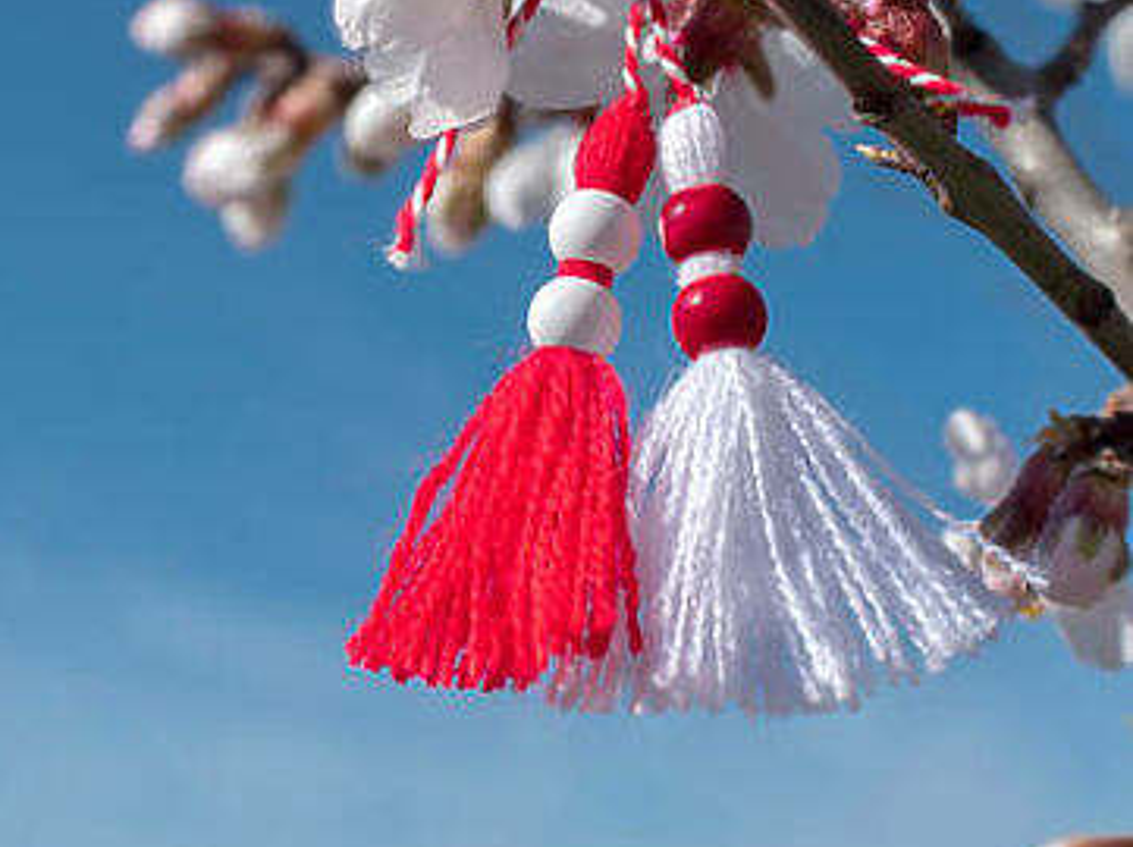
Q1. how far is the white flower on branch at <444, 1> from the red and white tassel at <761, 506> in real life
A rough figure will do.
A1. 5 centimeters

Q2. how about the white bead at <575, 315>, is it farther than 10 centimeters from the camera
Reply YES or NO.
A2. YES

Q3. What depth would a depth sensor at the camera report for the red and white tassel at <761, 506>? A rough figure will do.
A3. 22 centimeters

